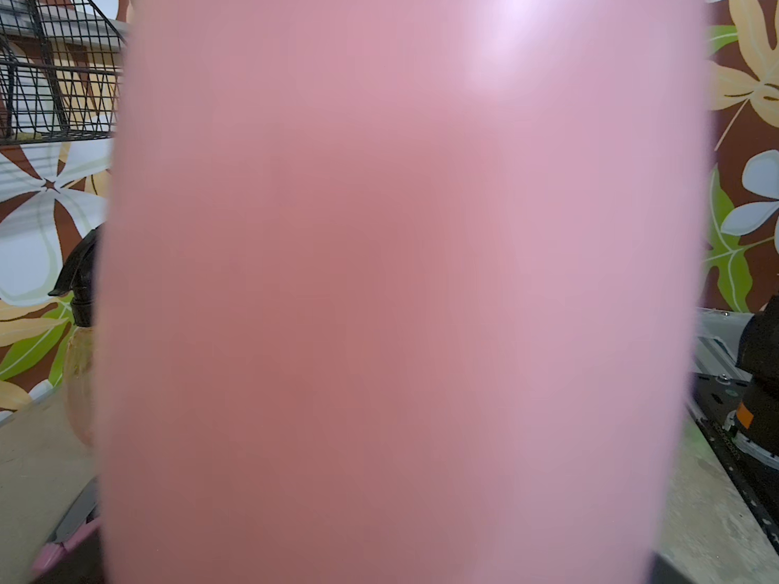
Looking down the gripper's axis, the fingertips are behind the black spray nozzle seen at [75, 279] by 21 cm.
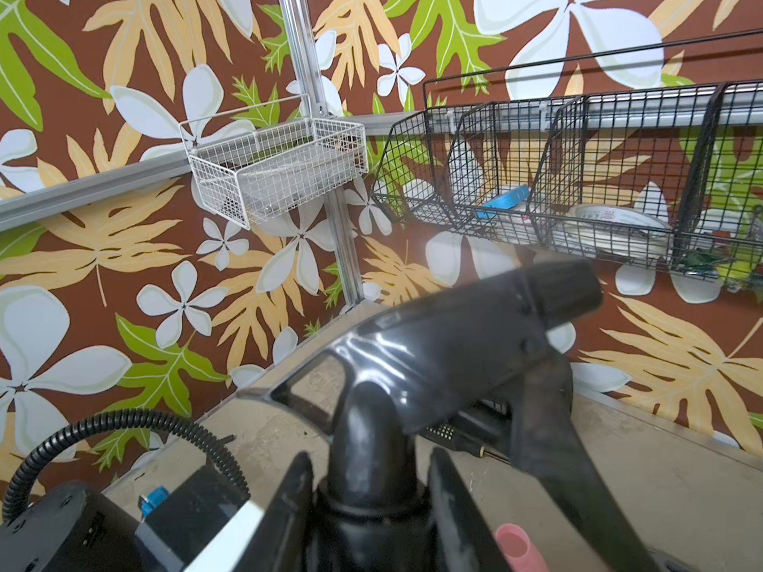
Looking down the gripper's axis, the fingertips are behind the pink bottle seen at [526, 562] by 9 cm.
